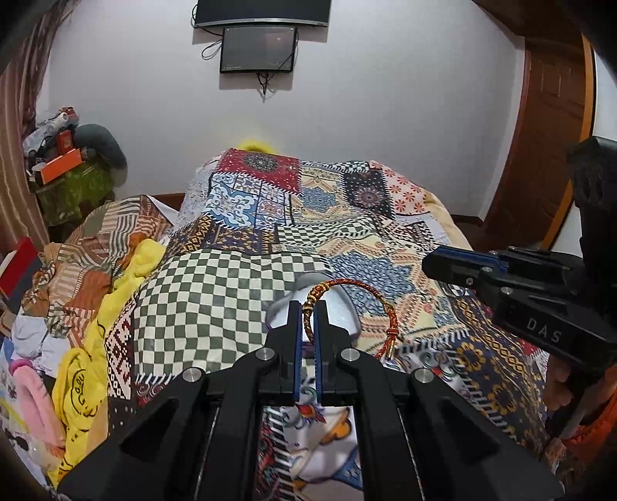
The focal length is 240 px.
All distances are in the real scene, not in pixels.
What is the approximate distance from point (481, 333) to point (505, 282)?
24.6 cm

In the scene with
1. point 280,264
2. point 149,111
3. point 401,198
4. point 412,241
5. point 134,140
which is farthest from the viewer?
point 134,140

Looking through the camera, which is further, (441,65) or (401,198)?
(441,65)

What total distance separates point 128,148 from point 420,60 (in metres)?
1.967

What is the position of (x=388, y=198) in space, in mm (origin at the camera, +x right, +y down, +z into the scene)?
(244, -154, 695)

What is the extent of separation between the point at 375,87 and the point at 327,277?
1389 millimetres

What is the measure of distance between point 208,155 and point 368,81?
1073 millimetres

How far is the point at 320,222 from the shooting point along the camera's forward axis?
1.773 ft

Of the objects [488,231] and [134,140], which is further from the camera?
[488,231]

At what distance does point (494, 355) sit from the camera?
211 mm

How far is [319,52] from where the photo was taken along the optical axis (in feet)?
3.268

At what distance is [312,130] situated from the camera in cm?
130.2

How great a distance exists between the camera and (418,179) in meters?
1.605

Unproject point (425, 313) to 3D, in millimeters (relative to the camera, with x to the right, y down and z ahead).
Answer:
(141, 79, 255)

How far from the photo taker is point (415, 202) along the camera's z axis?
69.2 cm

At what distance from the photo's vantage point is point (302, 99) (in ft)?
3.833

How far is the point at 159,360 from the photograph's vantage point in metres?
0.201

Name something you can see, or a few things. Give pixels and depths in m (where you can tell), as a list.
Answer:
- red braided cord bracelet (357, 287)
- grey heart-shaped jewelry box (347, 308): 0.252 m
- patchwork quilt (347, 216)
